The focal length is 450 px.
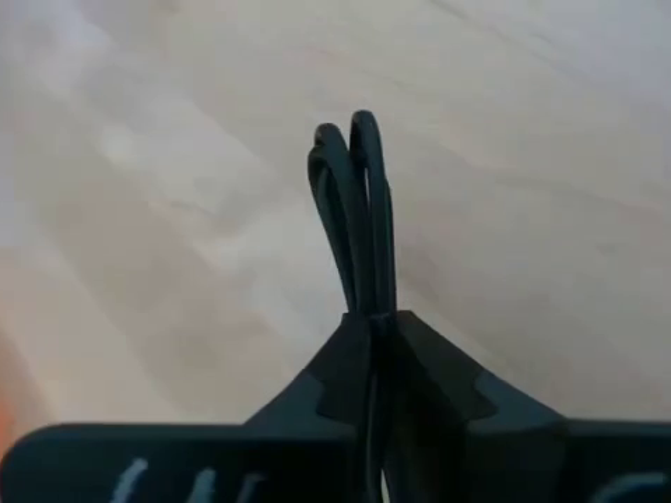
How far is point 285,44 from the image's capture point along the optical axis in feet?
0.636

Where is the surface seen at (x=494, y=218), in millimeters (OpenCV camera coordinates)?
(50, -10, 144)

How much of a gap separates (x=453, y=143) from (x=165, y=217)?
0.389 feet

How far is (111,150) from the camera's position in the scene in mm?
210

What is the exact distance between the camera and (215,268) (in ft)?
0.566

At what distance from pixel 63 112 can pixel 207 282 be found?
0.136m

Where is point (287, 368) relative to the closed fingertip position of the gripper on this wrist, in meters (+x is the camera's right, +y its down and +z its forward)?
(-0.025, 0.021, 0.042)

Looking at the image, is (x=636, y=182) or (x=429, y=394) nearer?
(x=429, y=394)

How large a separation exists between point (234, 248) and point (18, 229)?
123mm

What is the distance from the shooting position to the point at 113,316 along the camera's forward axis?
181mm

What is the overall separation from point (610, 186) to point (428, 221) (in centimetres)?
5.4

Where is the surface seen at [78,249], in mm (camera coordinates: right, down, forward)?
(-115, -1, 198)

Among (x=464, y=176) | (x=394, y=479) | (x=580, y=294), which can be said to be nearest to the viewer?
(x=394, y=479)

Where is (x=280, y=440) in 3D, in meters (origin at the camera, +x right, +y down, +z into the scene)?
(-0.004, 0.014, 0.034)

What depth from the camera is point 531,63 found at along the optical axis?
0.154m

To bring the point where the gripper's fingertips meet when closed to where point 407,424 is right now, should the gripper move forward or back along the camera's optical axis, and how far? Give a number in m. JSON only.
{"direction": "back", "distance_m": 0.029}

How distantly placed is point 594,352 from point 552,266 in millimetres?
26

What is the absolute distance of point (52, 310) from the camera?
0.633ft

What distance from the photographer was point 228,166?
0.185 meters

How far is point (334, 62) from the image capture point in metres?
0.182

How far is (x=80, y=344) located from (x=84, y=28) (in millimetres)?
173

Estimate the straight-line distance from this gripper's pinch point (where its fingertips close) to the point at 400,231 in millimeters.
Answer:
52

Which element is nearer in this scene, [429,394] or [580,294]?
[429,394]

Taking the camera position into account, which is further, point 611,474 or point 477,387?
point 477,387

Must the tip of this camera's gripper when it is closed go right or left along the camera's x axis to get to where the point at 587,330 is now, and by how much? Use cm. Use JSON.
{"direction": "right", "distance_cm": 6.2}

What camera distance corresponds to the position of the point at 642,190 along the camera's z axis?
0.432 ft

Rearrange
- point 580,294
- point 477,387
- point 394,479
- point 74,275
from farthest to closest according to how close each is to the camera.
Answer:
point 74,275 > point 580,294 > point 394,479 > point 477,387
